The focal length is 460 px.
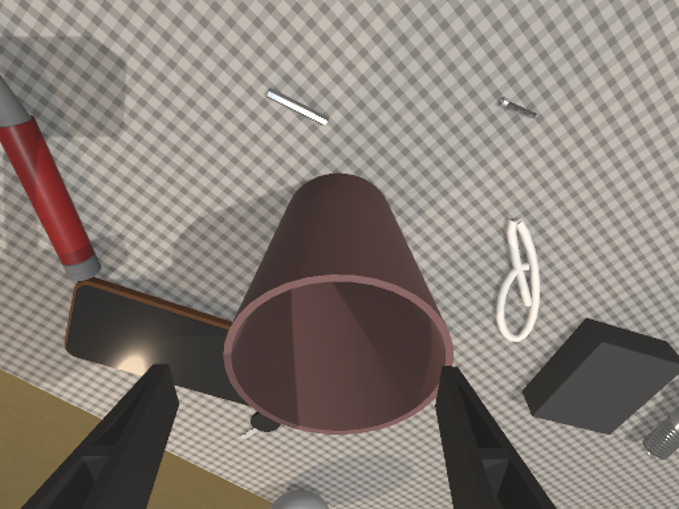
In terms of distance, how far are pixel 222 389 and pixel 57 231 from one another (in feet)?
0.54

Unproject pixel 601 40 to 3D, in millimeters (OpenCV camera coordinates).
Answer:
(126, -103, 220)

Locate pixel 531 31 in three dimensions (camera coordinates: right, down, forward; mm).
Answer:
(91, -106, 218)

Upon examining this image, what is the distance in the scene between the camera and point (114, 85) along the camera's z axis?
0.759 ft

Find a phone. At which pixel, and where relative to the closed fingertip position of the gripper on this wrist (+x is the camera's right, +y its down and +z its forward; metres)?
[149, 337], offset (-0.123, 0.019, 0.184)

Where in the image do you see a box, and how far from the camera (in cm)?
(601,377), 31.8 cm

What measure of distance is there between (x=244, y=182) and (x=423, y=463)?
1.020 ft

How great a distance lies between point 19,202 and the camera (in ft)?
0.88

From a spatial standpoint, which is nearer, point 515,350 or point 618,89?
point 618,89

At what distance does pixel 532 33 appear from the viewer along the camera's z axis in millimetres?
218

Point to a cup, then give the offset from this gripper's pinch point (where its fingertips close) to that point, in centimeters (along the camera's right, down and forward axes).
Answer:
(337, 328), offset (0.9, 0.2, 11.6)

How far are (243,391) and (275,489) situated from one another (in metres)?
0.31

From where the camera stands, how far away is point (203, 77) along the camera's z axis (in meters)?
0.23

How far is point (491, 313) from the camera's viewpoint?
318 mm

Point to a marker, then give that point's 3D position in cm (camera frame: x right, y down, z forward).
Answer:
(45, 187), at (-15.7, -3.6, 24.5)

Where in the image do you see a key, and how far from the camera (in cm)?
(260, 424), 38.3 cm

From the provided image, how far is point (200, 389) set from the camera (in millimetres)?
350

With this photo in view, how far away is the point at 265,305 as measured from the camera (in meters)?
0.23

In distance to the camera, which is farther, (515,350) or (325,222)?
(515,350)

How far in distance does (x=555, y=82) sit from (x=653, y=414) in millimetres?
306

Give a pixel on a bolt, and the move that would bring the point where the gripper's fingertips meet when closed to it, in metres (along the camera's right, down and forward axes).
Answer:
[516, 108], offset (0.100, -0.113, 0.099)

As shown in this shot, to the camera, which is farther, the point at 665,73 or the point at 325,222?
the point at 665,73

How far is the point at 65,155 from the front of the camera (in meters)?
0.25
